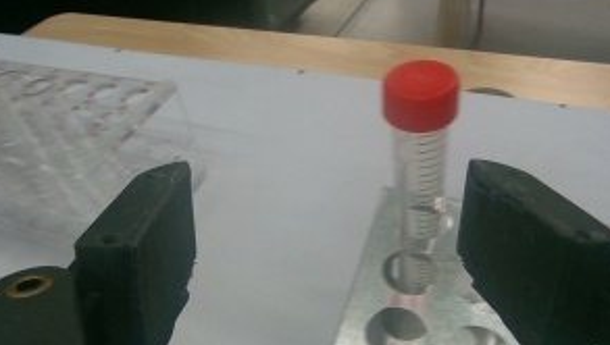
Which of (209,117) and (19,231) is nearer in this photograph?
(19,231)

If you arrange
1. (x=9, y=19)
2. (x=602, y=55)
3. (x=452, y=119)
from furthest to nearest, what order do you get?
(x=602, y=55)
(x=9, y=19)
(x=452, y=119)

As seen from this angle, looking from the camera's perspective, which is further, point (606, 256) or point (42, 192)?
point (42, 192)

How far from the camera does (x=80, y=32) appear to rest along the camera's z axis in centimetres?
54.7

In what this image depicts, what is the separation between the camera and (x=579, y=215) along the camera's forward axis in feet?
0.251

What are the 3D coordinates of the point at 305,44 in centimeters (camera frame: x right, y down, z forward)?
(0.0, -13.1, 47.3)

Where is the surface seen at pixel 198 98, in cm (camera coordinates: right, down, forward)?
(-8.8, -6.1, 37.8)

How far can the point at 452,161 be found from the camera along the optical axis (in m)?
0.294

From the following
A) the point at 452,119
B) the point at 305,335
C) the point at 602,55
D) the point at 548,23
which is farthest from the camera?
the point at 548,23

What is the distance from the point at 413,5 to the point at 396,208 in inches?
83.05

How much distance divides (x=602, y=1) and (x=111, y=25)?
2138mm

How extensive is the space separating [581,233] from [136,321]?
71mm

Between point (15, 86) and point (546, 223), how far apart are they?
1.009 feet

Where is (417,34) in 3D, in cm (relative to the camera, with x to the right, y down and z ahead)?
(45.7, -56.2, 188.5)

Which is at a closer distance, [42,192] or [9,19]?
[42,192]

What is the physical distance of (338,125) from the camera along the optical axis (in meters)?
0.333

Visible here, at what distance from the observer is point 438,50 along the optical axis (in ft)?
1.437

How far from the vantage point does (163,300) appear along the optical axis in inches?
3.09

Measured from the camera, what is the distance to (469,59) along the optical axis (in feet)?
1.388

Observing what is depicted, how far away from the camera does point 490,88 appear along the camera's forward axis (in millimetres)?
387

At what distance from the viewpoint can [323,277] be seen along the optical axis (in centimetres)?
23.8

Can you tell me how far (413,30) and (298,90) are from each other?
1682mm

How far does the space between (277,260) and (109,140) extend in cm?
10.8
